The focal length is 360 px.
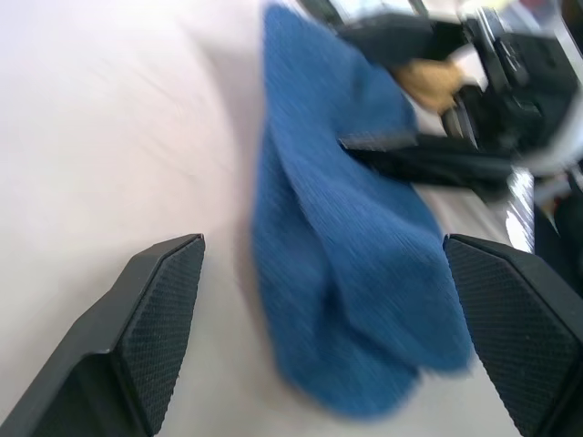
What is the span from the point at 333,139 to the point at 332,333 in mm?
75

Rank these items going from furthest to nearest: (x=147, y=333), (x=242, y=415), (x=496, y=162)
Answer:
1. (x=496, y=162)
2. (x=242, y=415)
3. (x=147, y=333)

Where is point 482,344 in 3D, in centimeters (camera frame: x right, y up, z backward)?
(4.4, -2.9, -8.3)

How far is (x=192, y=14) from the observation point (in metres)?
0.15

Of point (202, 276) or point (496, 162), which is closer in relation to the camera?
point (202, 276)

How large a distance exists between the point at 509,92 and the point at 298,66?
0.09 metres

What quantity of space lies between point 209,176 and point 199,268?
0.124ft

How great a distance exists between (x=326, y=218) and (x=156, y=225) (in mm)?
49

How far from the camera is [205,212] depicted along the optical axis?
11.3cm

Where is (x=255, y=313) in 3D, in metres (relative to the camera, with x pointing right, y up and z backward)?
(-0.011, -0.028, -0.106)

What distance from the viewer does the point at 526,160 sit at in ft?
0.55

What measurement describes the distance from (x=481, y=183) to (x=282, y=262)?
101 mm

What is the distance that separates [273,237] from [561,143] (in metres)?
0.14

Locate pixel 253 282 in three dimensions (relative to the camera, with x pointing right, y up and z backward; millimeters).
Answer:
(-12, -19, -111)

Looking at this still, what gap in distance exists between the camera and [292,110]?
13.0 centimetres

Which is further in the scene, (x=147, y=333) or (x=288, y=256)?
(x=288, y=256)

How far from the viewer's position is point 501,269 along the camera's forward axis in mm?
75

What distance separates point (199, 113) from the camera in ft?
0.43

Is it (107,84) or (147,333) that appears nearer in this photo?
(147,333)

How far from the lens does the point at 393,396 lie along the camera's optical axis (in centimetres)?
11.1

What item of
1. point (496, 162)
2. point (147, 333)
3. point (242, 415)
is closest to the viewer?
point (147, 333)

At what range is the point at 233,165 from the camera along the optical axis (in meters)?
0.13

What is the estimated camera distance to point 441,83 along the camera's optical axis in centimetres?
23.1
